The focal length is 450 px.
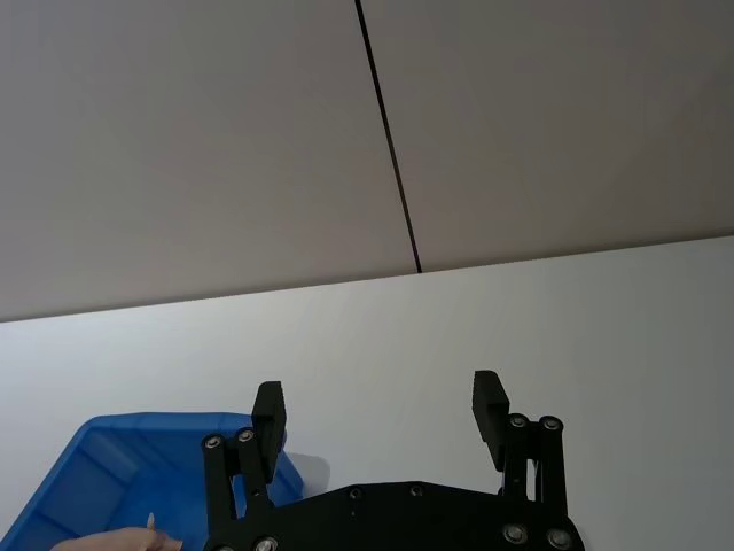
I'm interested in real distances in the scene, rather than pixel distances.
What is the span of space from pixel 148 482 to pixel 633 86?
1.689ft

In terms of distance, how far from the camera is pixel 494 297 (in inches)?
17.45

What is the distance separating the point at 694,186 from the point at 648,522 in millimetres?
290

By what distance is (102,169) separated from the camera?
0.472 meters

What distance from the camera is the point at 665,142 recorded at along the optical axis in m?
0.379

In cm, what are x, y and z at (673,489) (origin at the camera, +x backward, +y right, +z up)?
(-28.2, 19.5, -13.5)

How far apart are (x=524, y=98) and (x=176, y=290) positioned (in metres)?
0.460

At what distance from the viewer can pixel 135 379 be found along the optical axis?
489 millimetres

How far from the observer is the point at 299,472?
0.361 metres

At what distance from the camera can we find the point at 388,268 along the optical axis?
510 millimetres

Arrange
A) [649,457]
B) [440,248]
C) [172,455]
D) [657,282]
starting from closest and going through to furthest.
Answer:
[649,457] < [172,455] < [657,282] < [440,248]

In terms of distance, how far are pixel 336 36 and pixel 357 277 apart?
0.835 ft

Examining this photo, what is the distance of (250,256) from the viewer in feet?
1.728

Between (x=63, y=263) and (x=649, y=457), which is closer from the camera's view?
(x=649, y=457)

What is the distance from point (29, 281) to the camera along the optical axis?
1.968 feet

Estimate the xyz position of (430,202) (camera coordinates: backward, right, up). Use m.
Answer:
(-0.449, 0.066, 0.073)

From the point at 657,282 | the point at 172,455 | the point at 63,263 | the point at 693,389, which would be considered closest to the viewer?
the point at 693,389

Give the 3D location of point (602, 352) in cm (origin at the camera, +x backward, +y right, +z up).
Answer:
(-36.7, 19.4, -6.3)

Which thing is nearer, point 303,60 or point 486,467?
point 486,467

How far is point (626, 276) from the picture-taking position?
0.419 metres

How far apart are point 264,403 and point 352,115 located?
30.9 cm

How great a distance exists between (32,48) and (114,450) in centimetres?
35.8

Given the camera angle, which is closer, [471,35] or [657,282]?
[471,35]
